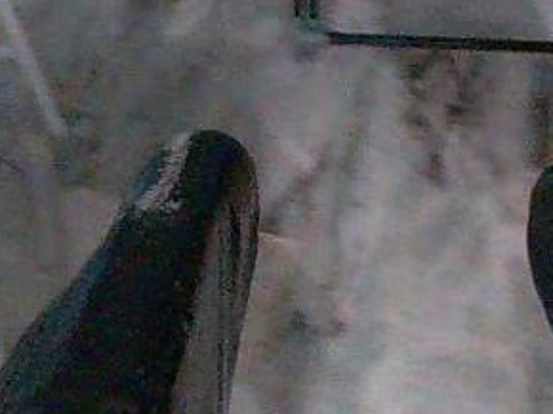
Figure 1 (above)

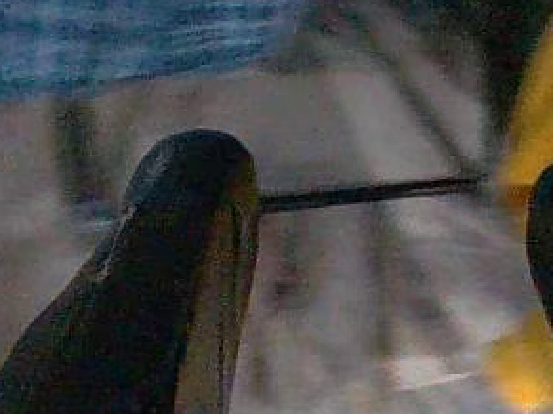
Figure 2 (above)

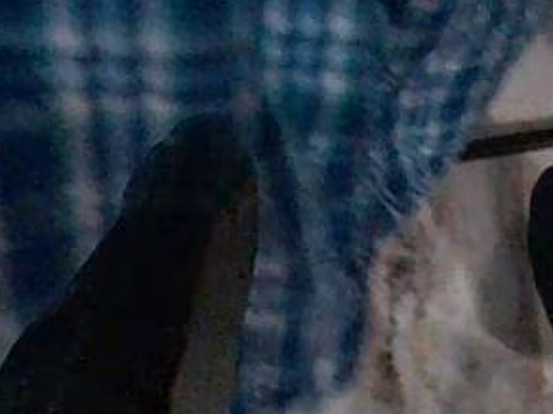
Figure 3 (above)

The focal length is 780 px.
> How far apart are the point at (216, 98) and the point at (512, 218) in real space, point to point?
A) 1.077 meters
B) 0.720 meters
B
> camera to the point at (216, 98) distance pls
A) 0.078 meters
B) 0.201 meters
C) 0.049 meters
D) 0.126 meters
D
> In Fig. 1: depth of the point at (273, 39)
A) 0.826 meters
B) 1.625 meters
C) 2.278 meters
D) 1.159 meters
D
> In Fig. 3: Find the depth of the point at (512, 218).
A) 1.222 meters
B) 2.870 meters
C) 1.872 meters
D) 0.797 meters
D
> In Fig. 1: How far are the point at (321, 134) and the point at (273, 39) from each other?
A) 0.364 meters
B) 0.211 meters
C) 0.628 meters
B
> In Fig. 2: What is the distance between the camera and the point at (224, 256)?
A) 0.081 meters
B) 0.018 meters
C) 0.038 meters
A
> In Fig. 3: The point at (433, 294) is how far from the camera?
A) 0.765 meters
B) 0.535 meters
A
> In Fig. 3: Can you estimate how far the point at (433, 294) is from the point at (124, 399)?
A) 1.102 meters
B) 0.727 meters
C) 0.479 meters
B
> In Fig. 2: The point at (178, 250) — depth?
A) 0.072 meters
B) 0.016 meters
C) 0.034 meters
A
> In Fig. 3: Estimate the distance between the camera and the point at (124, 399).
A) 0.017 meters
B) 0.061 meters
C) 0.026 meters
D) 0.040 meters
B
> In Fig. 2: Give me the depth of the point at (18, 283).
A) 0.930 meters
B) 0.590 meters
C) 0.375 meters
A
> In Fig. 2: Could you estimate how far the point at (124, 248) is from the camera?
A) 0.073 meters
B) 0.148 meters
A
